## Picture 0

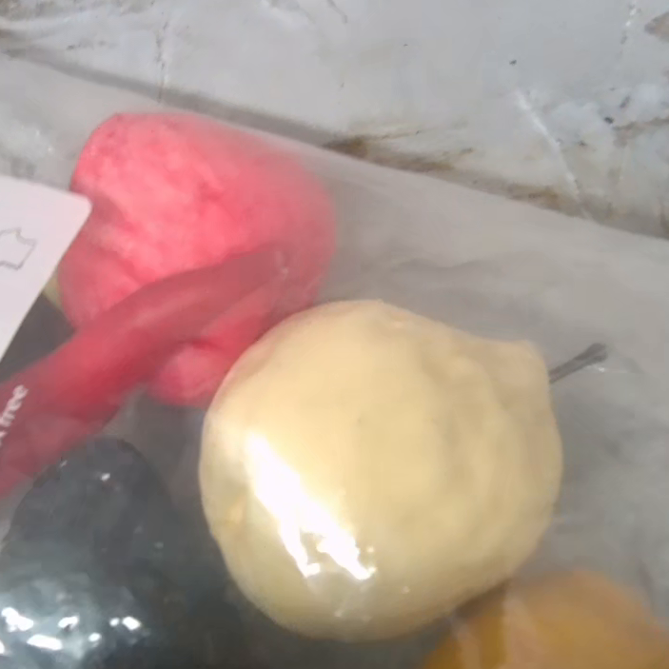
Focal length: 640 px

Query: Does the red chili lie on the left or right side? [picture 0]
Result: left
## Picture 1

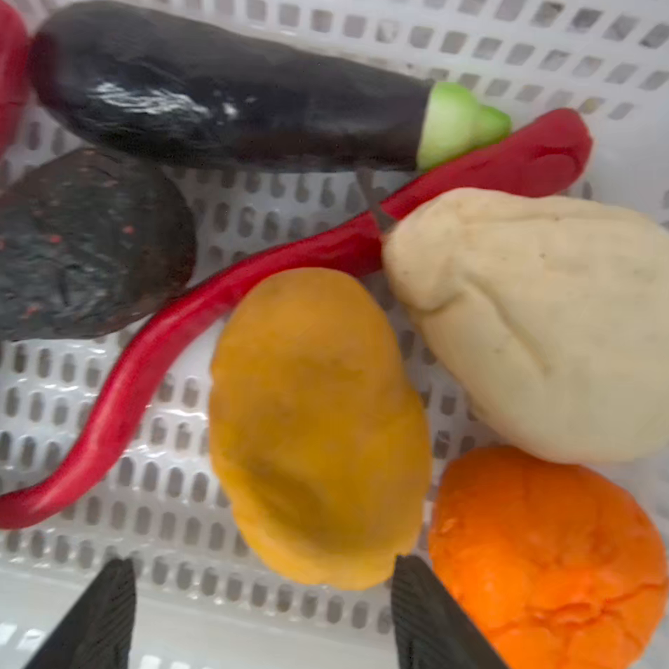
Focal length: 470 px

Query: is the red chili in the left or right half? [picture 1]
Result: right
